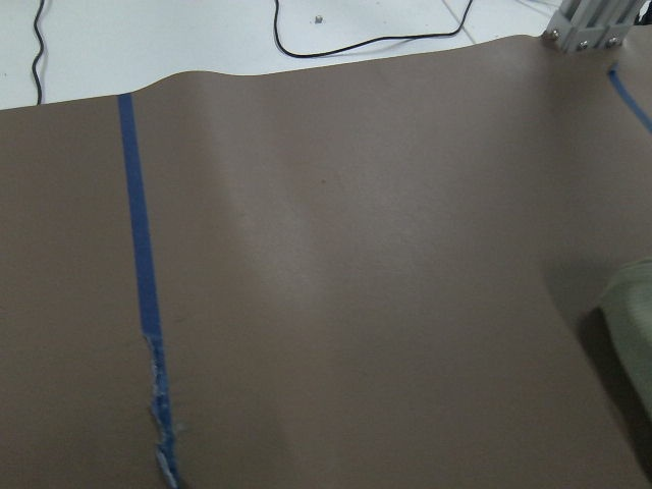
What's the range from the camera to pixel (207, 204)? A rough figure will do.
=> Roughly 12 inches.
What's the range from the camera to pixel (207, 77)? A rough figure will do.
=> Roughly 14 inches.
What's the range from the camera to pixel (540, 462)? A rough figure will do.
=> Roughly 9 inches.
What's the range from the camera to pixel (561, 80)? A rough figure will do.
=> Roughly 16 inches.
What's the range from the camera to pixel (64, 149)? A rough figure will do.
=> Roughly 13 inches.
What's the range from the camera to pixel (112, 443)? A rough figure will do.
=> Roughly 9 inches.
